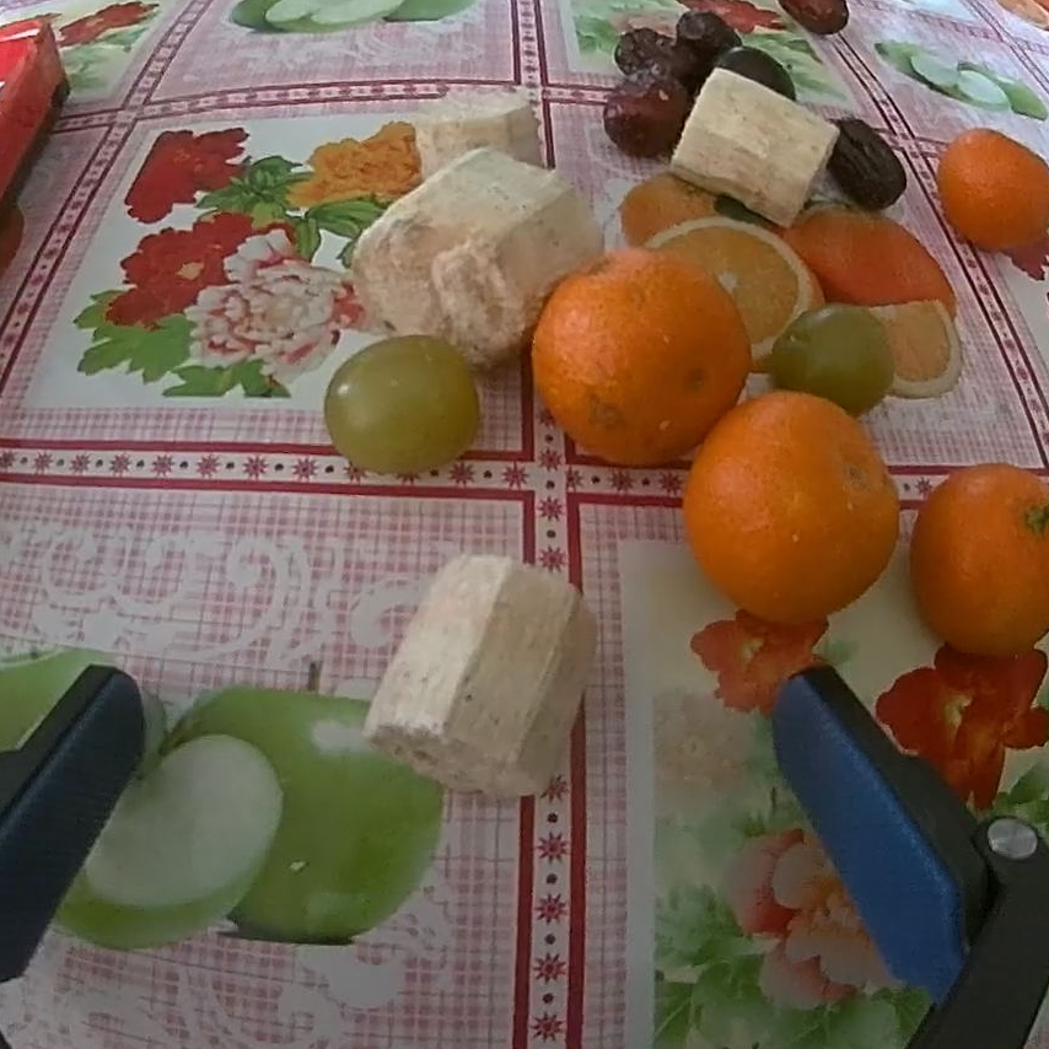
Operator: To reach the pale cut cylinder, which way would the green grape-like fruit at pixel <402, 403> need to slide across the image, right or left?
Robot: right
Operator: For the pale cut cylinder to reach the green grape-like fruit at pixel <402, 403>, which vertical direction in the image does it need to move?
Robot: down
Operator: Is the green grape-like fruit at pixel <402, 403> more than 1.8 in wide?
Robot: no
